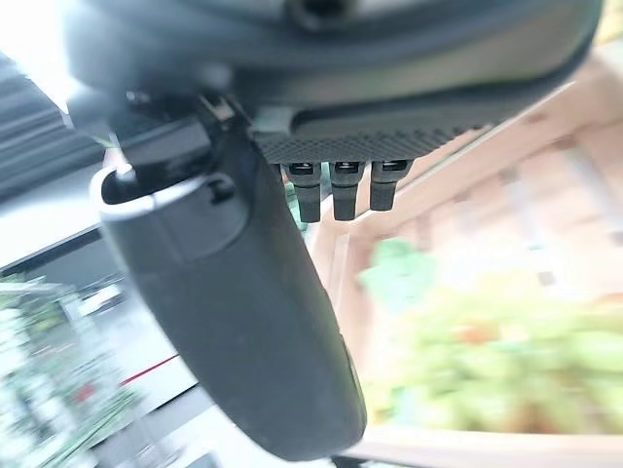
> How far is point x=543, y=317 to point x=397, y=145? (in m)
Just about 0.259 m.
> How far is point x=404, y=205 to point x=386, y=231? (in m)
Just about 0.058 m.
> How far is point x=543, y=355 to point x=330, y=315? (in m)
Just about 0.232 m.
> Which is nearest the camera out of point x=386, y=231 and point x=397, y=145?
Point x=397, y=145 is closer.
> Check whether the distance from the camera to point x=543, y=355 is below 0.4 m.
Yes.
> Report the depth value at point x=142, y=194. (in m)
It's 0.055 m away.
> How much distance separates the camera from point x=330, y=315? (in m)
It's about 0.079 m away.
